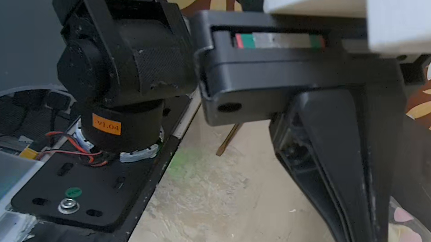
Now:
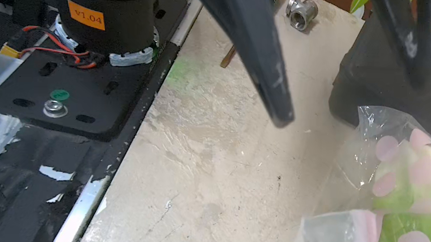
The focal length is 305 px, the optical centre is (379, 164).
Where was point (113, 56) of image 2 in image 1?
[123, 154]
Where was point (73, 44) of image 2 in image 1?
[90, 145]
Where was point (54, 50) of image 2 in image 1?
[71, 152]
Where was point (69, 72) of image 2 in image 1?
[83, 170]
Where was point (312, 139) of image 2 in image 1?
[297, 218]
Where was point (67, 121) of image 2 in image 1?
[78, 216]
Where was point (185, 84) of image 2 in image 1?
[183, 173]
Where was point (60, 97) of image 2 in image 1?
[73, 194]
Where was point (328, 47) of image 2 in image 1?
hidden
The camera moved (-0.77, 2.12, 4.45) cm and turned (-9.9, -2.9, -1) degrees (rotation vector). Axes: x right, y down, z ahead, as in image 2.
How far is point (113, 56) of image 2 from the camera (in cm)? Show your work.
In image 1: (123, 154)
Lens distortion: small, but non-square pixels can throw off triangulation
Depth ≈ 26.1 cm
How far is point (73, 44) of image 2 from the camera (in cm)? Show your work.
In image 1: (90, 145)
Lens distortion: small, but non-square pixels can throw off triangulation
Depth ≈ 25.0 cm
